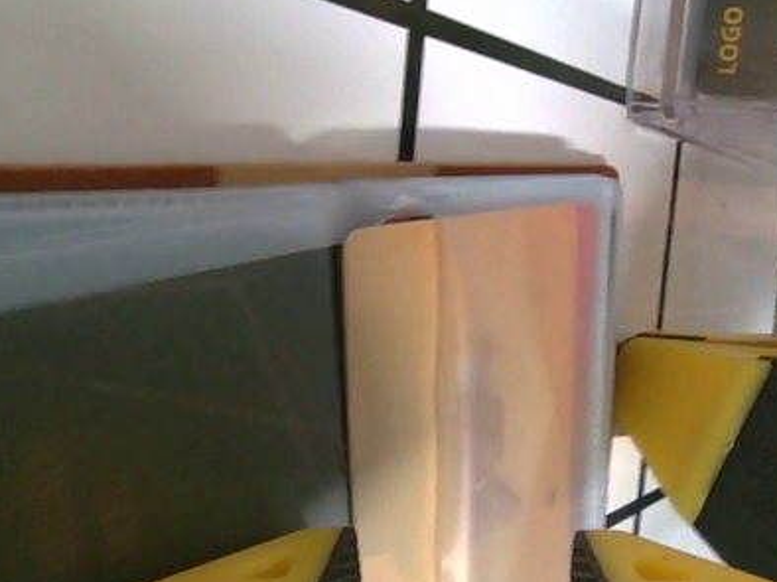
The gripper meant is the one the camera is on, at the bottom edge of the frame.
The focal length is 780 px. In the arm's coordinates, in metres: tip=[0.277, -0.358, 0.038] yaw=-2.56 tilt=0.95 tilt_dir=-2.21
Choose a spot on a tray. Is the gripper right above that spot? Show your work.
Tray: at (675, 0)
Spot straight below the gripper: (368, 525)
Offset right in the image ≈ 0.107 m
Offset up in the image ≈ 0.081 m
Image right, in the arm's axes = (cos(yaw), sin(yaw)) = (cos(-2.56), sin(-2.56)) = (-0.836, -0.549)
Image up, in the arm's axes = (-sin(yaw), cos(yaw)) = (0.549, -0.836)
Move = offset right × image right + offset up × image up = 0.107 × (-0.836, -0.549) + 0.081 × (0.549, -0.836) = (-0.045, -0.126) m
Goal = tip + move = (0.277, -0.358) + (-0.045, -0.126) = (0.232, -0.484) m
Length of the move = √((-0.045)² + (-0.126)²) = 0.134 m
Lined up (within 0.02 m)? 0.134 ≥ 0.02, so no
